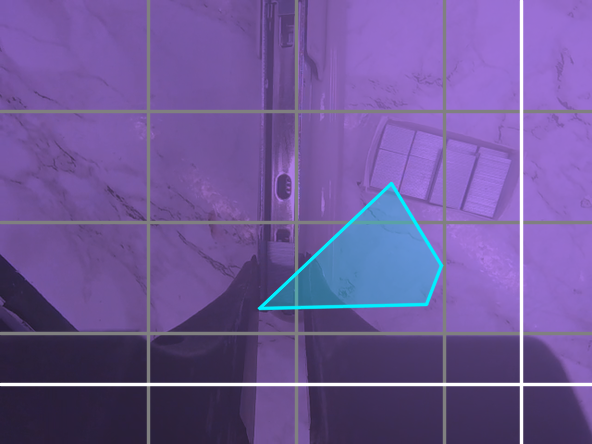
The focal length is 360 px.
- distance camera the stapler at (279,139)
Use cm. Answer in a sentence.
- The picture puts the stapler at (279,139) at a depth of 13.6 cm.
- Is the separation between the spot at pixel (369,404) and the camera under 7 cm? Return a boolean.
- True
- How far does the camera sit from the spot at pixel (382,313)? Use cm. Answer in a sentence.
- The camera is separated from the spot at pixel (382,313) by 16.6 cm.
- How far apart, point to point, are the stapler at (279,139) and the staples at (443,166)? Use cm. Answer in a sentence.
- distance from the stapler at (279,139) to the staples at (443,166) is roughly 6.7 cm
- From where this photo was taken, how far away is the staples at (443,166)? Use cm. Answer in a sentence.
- From the viewpoint of this photo, the staples at (443,166) are 14.6 cm away.
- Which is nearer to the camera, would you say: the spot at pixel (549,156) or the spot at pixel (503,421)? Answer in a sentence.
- In the comparison between the spot at pixel (549,156) and the spot at pixel (503,421), the closer to the camera is the spot at pixel (503,421).
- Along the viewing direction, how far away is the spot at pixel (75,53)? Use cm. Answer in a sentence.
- Measured from the camera, the spot at pixel (75,53) is 16.5 cm away.
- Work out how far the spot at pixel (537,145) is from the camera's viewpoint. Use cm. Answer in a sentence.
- The scene depth at the spot at pixel (537,145) is 15.1 cm.
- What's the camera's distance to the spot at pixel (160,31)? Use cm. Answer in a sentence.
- The spot at pixel (160,31) is at a depth of 16.0 cm.
